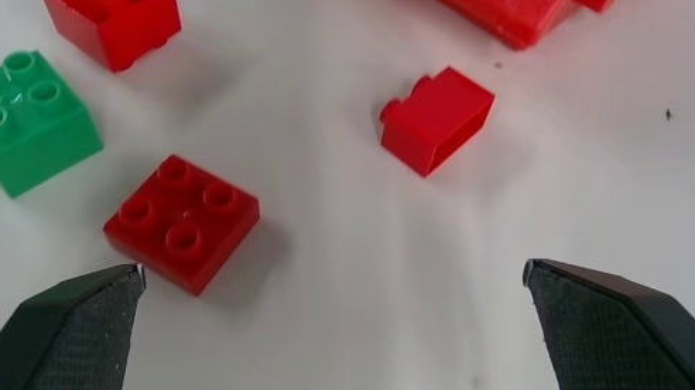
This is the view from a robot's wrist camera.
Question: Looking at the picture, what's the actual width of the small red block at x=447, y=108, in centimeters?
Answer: 2.5cm

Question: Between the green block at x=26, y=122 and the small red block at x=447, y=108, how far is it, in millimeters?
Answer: 136mm

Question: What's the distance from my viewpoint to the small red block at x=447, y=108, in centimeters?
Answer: 18.9cm

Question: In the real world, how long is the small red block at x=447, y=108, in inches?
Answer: 1.5in

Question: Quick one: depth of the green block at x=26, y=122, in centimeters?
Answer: 17.2cm

